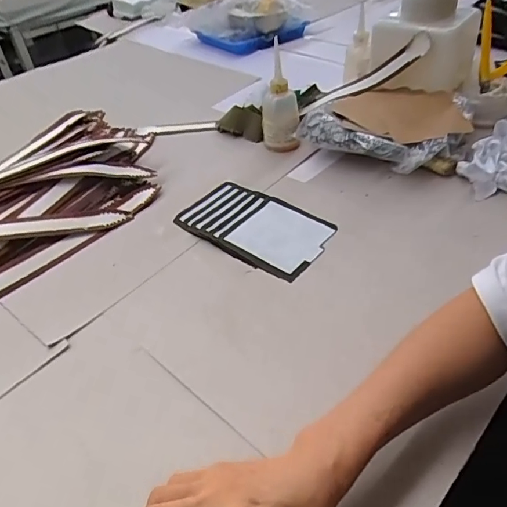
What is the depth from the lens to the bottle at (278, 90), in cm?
75.6
